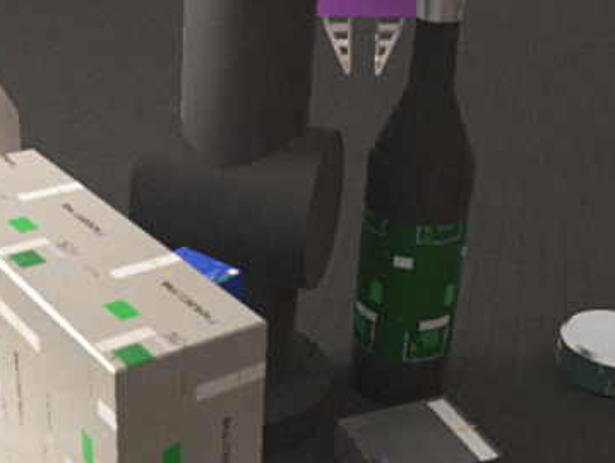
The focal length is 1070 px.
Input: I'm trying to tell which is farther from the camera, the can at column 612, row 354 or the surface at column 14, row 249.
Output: The can at column 612, row 354 is more distant.
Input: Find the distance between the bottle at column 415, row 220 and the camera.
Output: Its depth is about 728 mm.
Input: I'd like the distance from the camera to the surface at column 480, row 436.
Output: About 718 mm.
